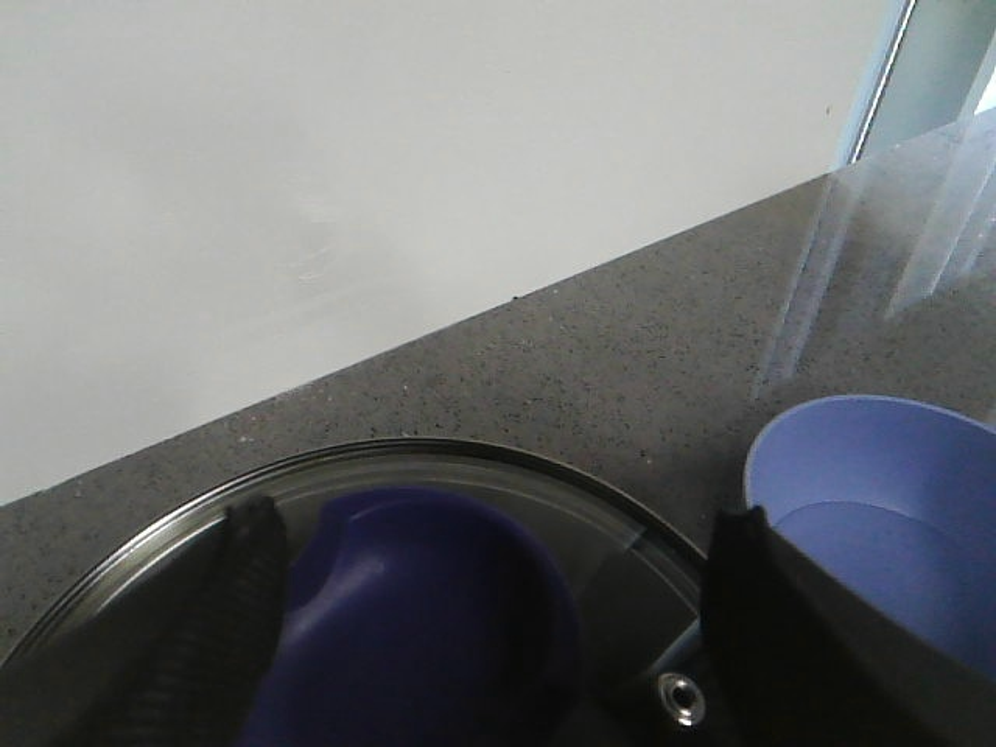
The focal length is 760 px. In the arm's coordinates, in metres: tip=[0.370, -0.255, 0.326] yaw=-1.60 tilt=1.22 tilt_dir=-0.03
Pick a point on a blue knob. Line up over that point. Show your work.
Blue knob: pixel (420, 623)
Going straight down, the gripper lands at: (480, 721)
Error right in the image ≈ -0.014 m
Error up in the image ≈ 0.019 m
Image right, in the arm's axes = (cos(yaw), sin(yaw)) = (cos(-1.60), sin(-1.60)) = (-0.029, -1.000)
Image up, in the arm's axes = (-sin(yaw), cos(yaw)) = (1.000, -0.029)
Move = error right * image right + error up * image up = -0.014 * (-0.029, -1.000) + 0.019 * (1.000, -0.029) = (0.019, 0.013) m
New position = tip + move = (0.370, -0.255) + (0.019, 0.013) = (0.389, -0.242) m
Length of the move = sqrt(0.019^2 + 0.013^2) = 0.023 m
Lined up before moving (within 0.02 m)? 0.023 >= 0.02, so no
